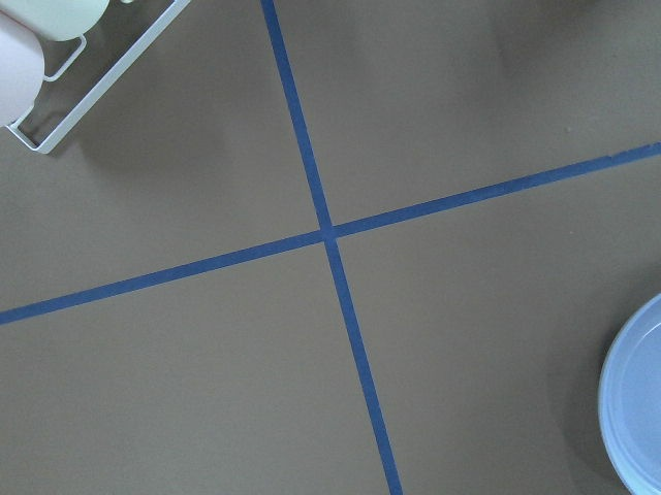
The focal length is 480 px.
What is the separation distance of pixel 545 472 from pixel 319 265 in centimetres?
24.6

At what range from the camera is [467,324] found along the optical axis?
0.38 meters

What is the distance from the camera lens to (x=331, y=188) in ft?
1.27

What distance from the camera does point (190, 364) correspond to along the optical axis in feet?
1.27

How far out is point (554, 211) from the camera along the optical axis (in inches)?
15.08

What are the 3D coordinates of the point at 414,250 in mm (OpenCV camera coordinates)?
(67, 0, 385)

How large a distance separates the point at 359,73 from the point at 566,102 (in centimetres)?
16.6

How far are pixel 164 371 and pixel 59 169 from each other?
18.5 cm

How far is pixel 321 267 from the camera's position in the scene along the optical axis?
38.6 centimetres

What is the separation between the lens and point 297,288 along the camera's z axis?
1.268ft

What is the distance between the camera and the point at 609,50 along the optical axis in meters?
0.38

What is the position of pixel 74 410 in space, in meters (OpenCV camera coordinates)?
(-0.208, 0.131, 0.390)

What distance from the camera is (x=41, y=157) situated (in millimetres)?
390

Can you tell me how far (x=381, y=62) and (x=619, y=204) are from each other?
0.22 meters

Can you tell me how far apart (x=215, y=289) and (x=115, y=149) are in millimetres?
140

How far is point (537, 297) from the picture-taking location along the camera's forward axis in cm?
38.4

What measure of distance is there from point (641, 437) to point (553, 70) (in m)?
0.30

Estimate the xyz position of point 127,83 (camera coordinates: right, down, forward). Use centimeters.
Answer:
(-16.5, -13.6, 38.9)
